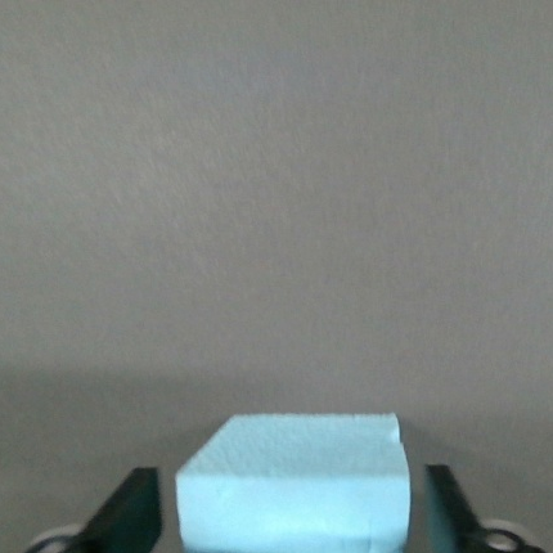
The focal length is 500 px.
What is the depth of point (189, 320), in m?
0.18
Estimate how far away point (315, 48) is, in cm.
17.0
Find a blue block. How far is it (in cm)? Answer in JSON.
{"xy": [293, 502], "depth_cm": 12.9}
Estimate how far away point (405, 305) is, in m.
0.17
